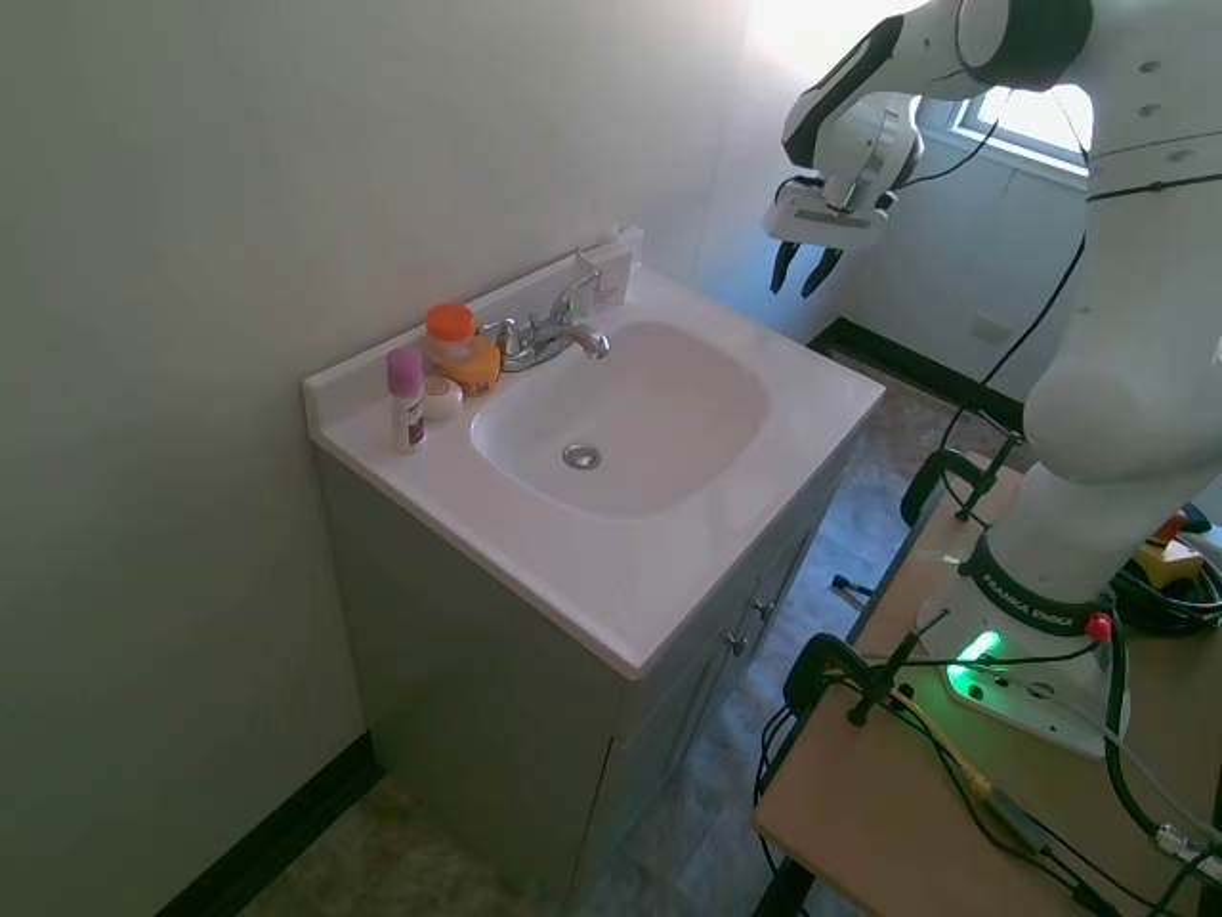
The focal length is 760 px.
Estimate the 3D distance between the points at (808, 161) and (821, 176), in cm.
12.4
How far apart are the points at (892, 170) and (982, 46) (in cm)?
23.4
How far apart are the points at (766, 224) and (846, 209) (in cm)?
11.9
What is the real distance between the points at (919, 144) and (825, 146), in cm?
11.9
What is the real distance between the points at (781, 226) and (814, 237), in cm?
6.5
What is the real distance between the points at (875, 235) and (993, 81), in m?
0.424
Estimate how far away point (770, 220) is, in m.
1.126
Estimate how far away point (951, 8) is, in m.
0.745
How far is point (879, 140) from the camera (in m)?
0.958
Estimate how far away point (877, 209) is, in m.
1.141
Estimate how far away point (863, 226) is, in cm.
117.0
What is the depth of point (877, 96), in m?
1.008
